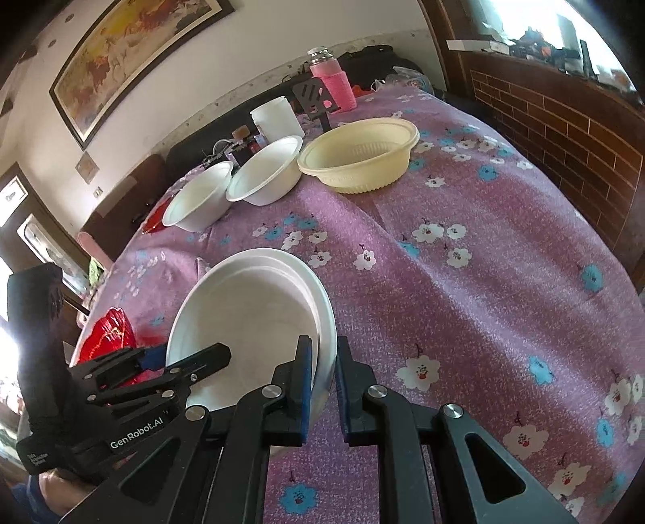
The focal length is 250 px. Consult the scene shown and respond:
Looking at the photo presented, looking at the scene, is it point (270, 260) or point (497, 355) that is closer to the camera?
point (497, 355)

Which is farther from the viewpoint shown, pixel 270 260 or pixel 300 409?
pixel 270 260

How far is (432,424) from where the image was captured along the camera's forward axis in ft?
0.211

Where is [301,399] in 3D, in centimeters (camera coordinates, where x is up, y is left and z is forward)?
(-4.1, 0.6, 7.8)

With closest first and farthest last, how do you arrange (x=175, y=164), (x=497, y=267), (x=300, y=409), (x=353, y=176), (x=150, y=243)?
(x=300, y=409) → (x=497, y=267) → (x=353, y=176) → (x=150, y=243) → (x=175, y=164)

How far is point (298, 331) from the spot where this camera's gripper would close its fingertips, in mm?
33

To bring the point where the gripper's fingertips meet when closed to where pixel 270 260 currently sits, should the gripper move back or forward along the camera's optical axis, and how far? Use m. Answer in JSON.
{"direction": "forward", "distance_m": 0.026}

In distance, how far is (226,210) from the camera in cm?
36.4

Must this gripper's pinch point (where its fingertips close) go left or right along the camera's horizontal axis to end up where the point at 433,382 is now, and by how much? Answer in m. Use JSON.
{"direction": "right", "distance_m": 0.064}

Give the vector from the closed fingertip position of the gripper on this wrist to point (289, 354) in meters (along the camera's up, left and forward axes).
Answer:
(-0.015, 0.021, 0.032)

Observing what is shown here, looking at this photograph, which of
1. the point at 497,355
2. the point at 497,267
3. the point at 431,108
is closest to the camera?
the point at 497,355

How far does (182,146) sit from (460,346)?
203.2cm

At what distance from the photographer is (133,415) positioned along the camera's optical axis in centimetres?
7.9

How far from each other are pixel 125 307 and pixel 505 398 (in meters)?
0.515

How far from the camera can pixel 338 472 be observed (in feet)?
0.354

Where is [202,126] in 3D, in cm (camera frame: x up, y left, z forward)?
(116.8, 89.9, 149.3)

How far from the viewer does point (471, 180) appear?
0.671 ft

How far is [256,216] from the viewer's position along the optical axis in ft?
1.074

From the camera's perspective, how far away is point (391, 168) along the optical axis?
22.7 centimetres

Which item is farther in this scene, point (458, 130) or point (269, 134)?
point (269, 134)

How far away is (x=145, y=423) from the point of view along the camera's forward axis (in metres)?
0.081

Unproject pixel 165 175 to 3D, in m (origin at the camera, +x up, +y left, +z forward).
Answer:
(0.833, 1.247, 1.601)

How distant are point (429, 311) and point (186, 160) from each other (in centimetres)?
192.5

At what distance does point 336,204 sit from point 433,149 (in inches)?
6.18

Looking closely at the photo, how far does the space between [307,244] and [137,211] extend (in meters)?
1.695

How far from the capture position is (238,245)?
296mm

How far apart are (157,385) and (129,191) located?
1.825 meters
